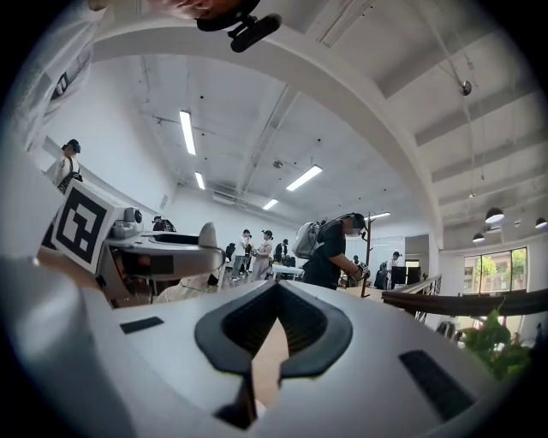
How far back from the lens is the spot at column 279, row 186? about 516 cm
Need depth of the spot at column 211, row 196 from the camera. about 579 cm
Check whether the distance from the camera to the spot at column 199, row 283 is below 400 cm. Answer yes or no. yes
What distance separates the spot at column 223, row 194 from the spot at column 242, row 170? about 191 cm
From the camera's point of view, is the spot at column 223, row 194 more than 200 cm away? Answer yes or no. yes
